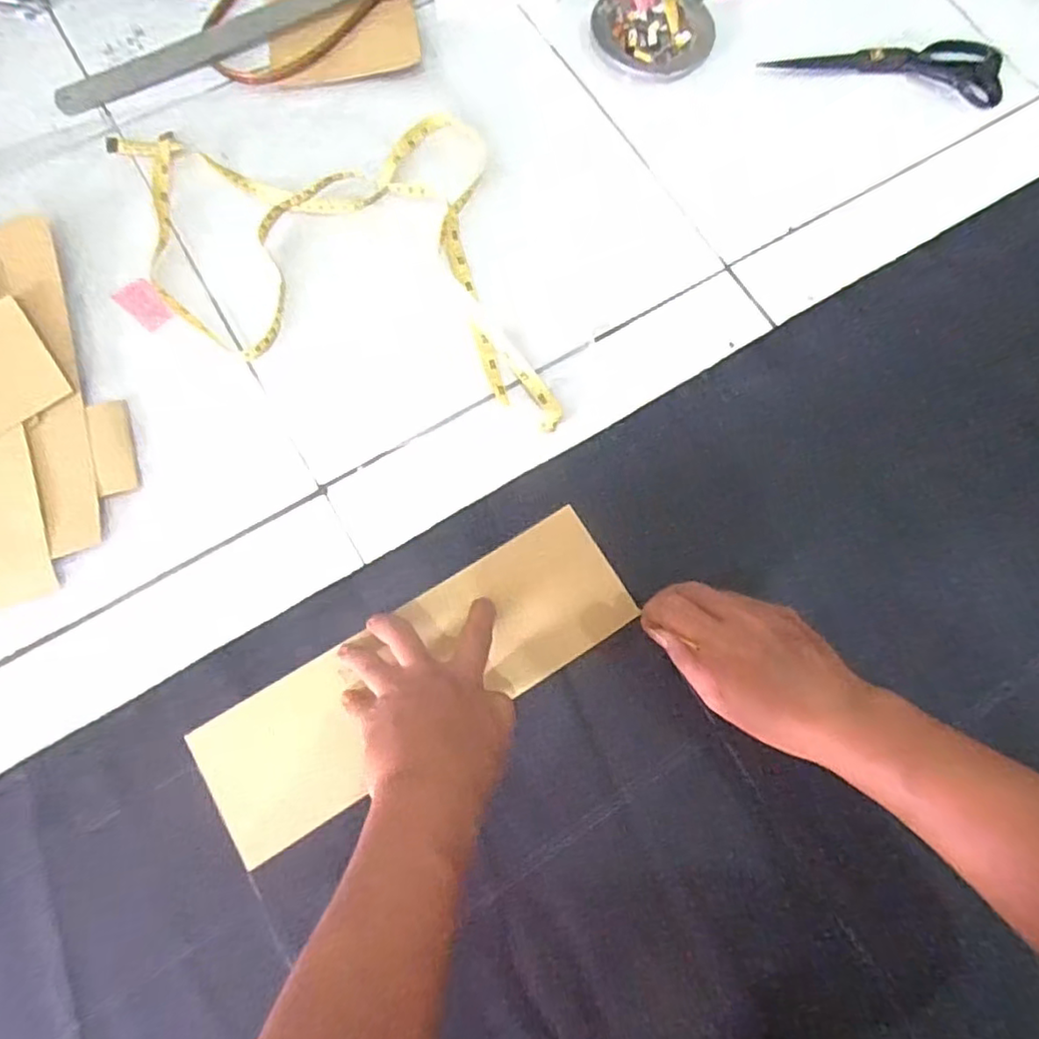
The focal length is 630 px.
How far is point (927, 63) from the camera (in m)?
0.614
